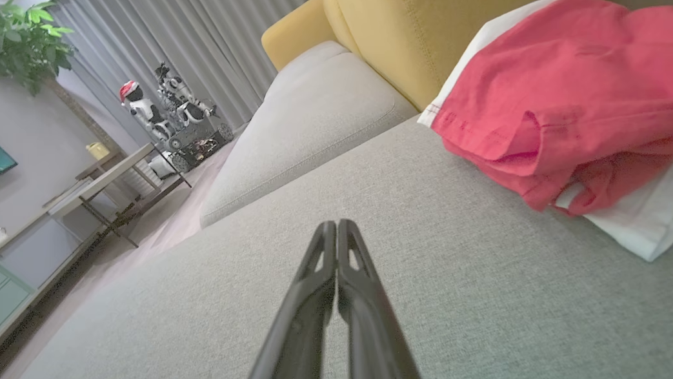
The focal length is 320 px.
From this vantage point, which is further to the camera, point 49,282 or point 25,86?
point 25,86

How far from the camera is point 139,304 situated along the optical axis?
15.79 inches

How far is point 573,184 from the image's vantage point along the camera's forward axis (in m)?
0.18

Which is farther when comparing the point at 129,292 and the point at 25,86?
the point at 25,86

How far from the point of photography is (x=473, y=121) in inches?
9.31

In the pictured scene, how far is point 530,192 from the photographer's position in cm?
17.7

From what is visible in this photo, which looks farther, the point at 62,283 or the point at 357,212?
the point at 62,283

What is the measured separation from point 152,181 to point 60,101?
114.4cm

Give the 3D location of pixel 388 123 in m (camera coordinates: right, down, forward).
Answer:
(0.105, -0.132, 0.648)

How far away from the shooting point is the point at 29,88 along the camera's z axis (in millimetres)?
2739

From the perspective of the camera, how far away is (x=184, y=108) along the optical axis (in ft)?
10.89

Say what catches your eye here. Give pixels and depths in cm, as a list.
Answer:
- plant (19, 43): 253.0 cm

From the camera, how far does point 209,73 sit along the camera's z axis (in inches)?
142.67

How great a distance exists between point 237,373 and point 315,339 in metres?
0.20

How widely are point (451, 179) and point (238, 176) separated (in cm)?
57.8

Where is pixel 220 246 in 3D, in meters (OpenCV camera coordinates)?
(-0.150, 0.074, 0.408)

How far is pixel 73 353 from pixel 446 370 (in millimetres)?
483

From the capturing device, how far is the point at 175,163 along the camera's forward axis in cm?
326.5
